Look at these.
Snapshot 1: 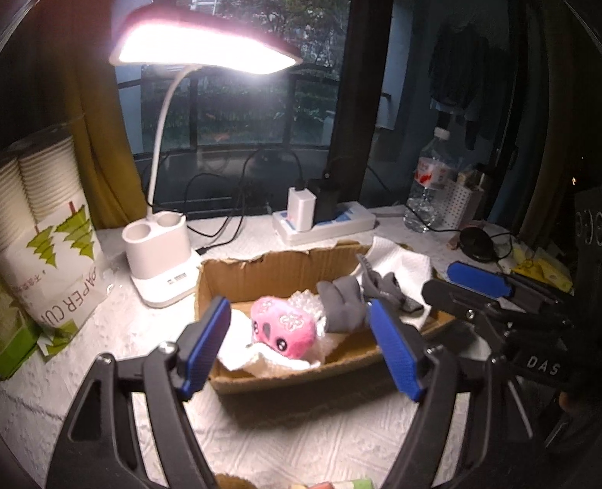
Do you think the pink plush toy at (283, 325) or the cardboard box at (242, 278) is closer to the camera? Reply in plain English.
Depth-wise, of the pink plush toy at (283, 325) and the cardboard box at (242, 278), the nearer is the pink plush toy.

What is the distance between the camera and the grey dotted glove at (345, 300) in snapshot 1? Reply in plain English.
The grey dotted glove at (345, 300) in snapshot 1 is at a depth of 235 mm.

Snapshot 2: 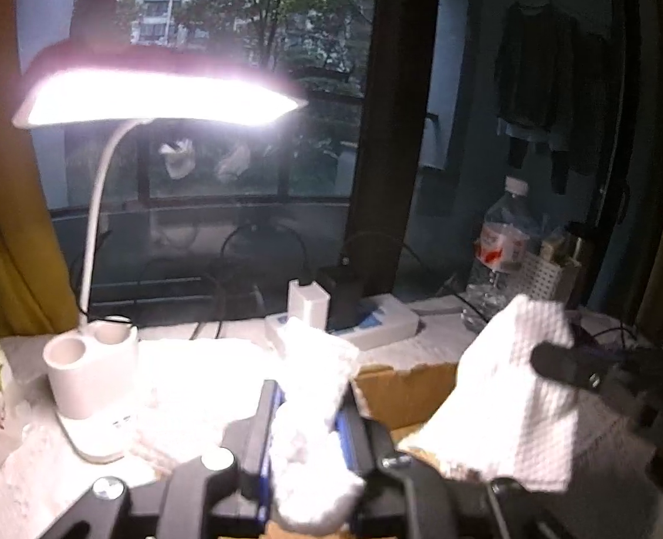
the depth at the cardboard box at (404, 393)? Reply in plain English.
The camera sees the cardboard box at (404, 393) at a depth of 292 mm.

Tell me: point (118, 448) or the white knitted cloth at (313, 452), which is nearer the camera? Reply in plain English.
In this photo, of point (118, 448) and the white knitted cloth at (313, 452), the one closer to the camera is the white knitted cloth at (313, 452).

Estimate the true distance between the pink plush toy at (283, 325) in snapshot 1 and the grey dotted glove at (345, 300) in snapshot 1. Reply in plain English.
The distance separating the pink plush toy at (283, 325) in snapshot 1 and the grey dotted glove at (345, 300) in snapshot 1 is roughly 77 mm.

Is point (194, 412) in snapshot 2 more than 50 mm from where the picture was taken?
Yes.

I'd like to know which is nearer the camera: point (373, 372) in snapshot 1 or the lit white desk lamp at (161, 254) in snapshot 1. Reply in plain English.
Between point (373, 372) in snapshot 1 and the lit white desk lamp at (161, 254) in snapshot 1, the one closer to the camera is point (373, 372) in snapshot 1.

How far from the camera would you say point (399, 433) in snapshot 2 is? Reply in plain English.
Point (399, 433) in snapshot 2 appears at a camera distance of 301 mm.

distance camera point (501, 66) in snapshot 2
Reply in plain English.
Seen from the camera, point (501, 66) in snapshot 2 lies at a depth of 1415 mm.

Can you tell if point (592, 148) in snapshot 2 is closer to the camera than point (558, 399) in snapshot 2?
No.

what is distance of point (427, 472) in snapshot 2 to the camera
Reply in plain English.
From the lens, point (427, 472) in snapshot 2 is about 71 mm away.

